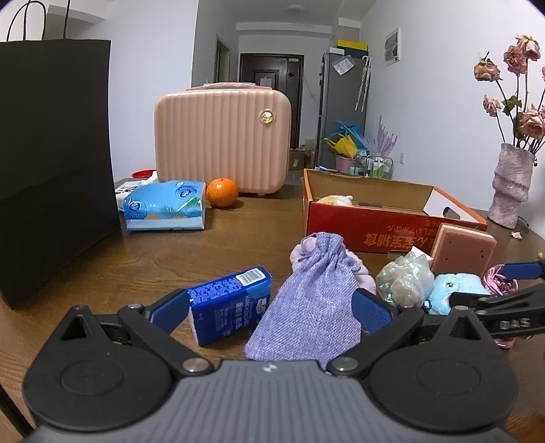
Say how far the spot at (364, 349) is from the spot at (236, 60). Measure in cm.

496.3 cm.

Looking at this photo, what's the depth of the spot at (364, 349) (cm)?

6.7 cm.

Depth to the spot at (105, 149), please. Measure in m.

0.326 m.

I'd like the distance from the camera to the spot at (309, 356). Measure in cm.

17.8 cm.

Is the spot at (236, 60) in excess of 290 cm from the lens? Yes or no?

Yes.

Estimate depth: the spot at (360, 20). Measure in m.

2.558 m.

